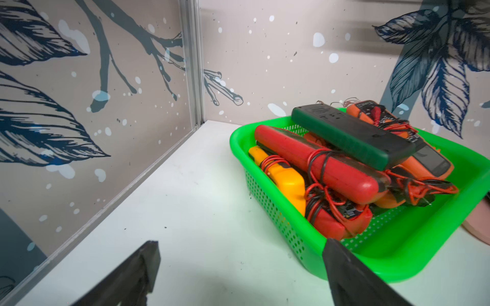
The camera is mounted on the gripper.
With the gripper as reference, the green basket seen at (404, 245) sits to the right.
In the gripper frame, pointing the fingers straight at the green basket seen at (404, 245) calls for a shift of 14.4 centimetres right and 5.2 centimetres down.
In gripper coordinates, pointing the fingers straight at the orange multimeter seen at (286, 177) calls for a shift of 5.5 centimetres right and 3.7 centimetres down.
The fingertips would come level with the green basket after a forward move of 3.7 centimetres.
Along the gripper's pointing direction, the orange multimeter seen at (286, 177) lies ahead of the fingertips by 11.2 centimetres.
